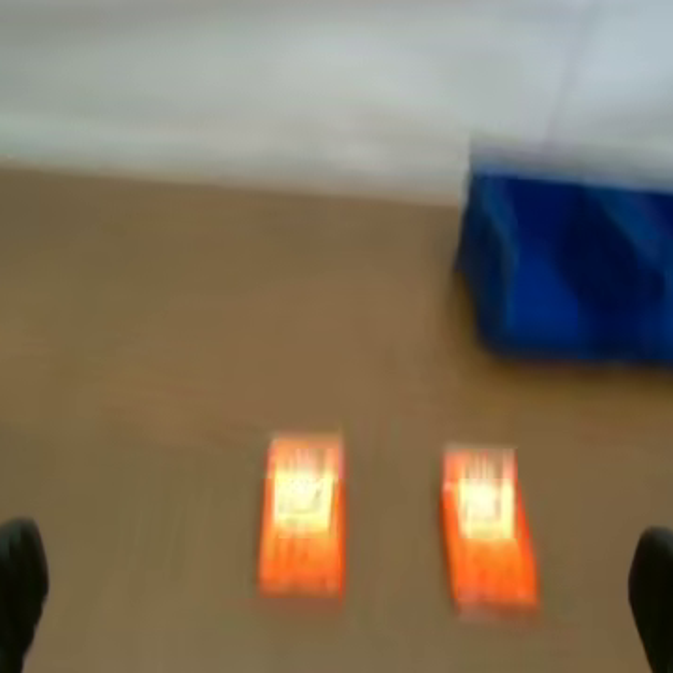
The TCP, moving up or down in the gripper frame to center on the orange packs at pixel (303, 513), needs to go 12 cm down.
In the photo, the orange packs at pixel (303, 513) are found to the left of the gripper.
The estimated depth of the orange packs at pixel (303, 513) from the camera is 28 cm.
